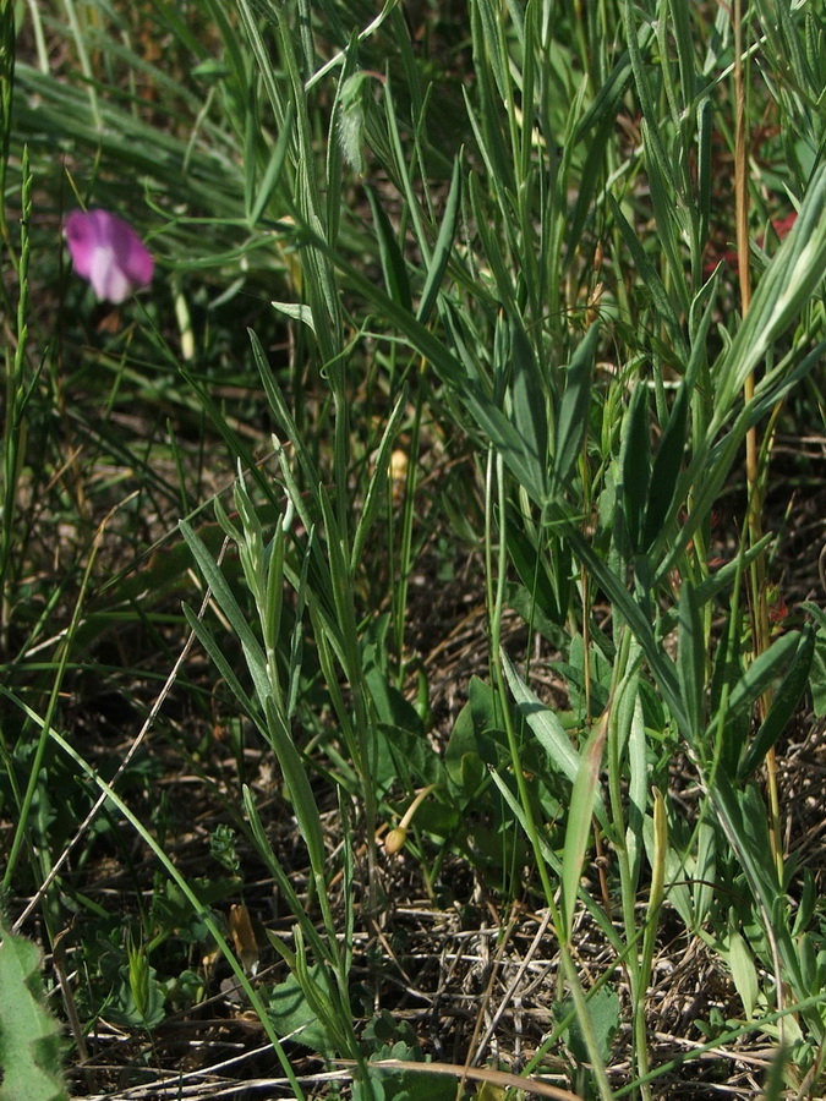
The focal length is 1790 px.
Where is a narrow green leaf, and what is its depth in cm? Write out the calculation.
Position in the image: (580, 823)
Edges: (563, 941), (605, 716)
Size in the image = sqrt((605 - 563)^2 + (941 - 716)^2) = 229 px
Real size: about 3.8 cm
Distance = focal length * real size / size in the image = 1790 * 3.8 / 229 = 29.7 cm
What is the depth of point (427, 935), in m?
0.379
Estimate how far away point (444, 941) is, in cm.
37.8
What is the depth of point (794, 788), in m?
0.389
